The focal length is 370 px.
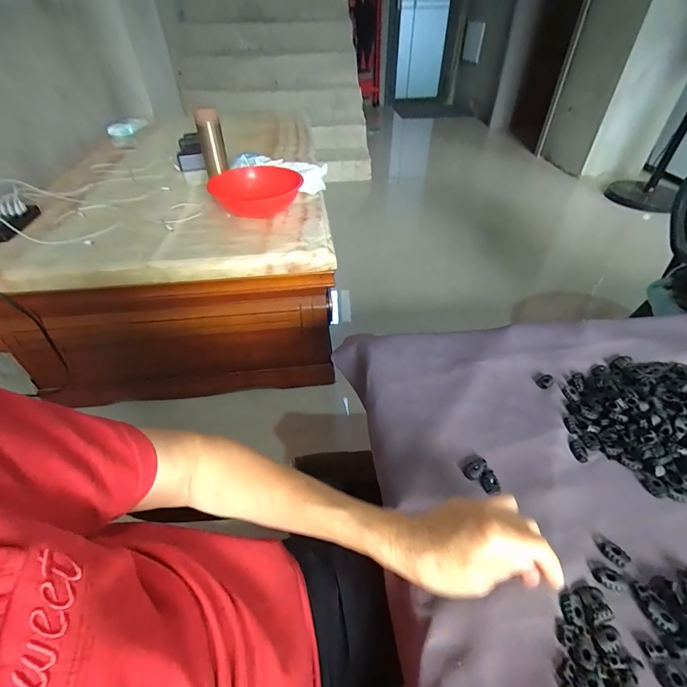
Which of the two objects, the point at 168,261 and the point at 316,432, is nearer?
the point at 168,261

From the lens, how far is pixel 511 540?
0.28 meters

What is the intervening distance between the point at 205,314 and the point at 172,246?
18.5cm

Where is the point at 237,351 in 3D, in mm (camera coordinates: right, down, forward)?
(-320, 25, 1101)

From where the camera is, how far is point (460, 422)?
0.46 m

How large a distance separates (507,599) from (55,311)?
1.10 meters

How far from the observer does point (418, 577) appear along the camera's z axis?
0.28 metres

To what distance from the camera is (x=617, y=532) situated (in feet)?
1.21

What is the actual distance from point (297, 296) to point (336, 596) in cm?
69.9

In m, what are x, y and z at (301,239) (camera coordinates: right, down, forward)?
(-0.105, -0.261, 0.923)

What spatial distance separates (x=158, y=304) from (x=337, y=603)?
80.0cm

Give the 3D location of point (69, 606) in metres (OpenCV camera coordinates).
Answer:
(-0.133, 0.128, 0.178)

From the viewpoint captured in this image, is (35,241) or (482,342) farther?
(35,241)

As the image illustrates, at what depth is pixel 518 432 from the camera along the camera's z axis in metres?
0.44

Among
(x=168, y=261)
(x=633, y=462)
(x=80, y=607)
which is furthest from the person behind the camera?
(x=168, y=261)

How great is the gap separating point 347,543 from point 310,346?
0.81 metres

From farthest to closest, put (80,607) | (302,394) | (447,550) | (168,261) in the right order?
1. (302,394)
2. (168,261)
3. (447,550)
4. (80,607)

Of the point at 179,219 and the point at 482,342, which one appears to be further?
the point at 179,219

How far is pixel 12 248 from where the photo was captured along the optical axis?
35.81 inches

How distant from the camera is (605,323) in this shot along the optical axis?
595 mm

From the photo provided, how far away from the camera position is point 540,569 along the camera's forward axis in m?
0.28

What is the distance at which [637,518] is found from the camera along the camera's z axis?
379mm

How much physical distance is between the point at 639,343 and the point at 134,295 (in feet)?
3.40
